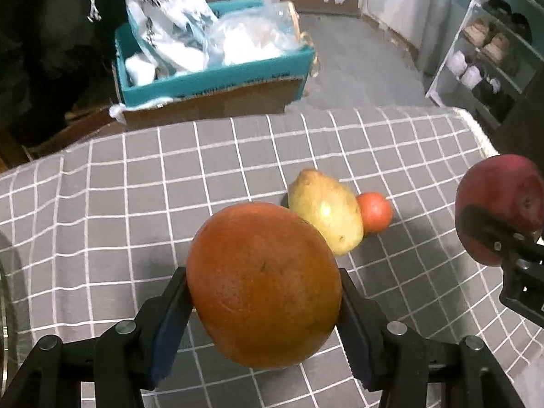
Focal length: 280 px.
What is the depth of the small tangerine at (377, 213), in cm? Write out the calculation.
Actual size ≈ 4.0 cm
Edge pixels: (372, 191), (381, 232)
Size in pixels = √((381 - 372)² + (232 - 191)²) = 42 px
Distance from the camera = focal length × actual size / size in pixels = 280 × 4.0 / 42 = 26.7 cm
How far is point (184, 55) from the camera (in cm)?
43.8
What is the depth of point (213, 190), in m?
0.28
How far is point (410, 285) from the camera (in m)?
0.25
